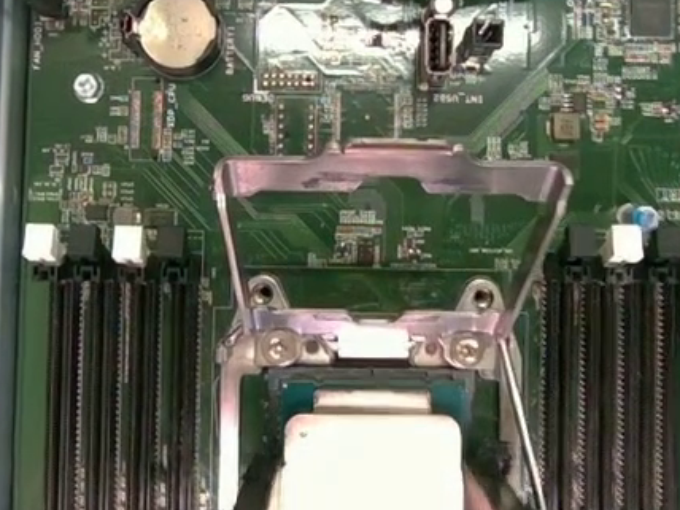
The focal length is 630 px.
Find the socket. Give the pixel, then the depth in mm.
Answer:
(363,383), 155 mm

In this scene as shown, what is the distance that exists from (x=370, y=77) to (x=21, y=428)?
0.126 m

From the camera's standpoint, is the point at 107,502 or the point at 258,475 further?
the point at 107,502

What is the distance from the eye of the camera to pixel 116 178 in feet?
0.529

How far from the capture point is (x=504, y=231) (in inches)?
6.40

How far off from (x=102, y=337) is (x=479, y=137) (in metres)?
0.108

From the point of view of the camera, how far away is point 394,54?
0.161m

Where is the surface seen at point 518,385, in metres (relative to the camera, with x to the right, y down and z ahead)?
(0.045, 0.033, 0.161)

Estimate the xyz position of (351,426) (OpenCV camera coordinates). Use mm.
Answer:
(3, 39, 148)

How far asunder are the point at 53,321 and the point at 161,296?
0.028 metres

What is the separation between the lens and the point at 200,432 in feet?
0.530

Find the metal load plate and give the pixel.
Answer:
(394,164)

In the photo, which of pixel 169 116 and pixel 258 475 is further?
pixel 169 116

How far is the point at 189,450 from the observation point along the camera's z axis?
0.162m

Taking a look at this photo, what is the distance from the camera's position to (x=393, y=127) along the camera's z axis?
6.37 inches

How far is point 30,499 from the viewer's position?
0.529 feet

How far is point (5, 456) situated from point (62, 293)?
0.144 feet

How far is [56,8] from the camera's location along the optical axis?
158mm

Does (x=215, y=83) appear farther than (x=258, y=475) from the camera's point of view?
Yes
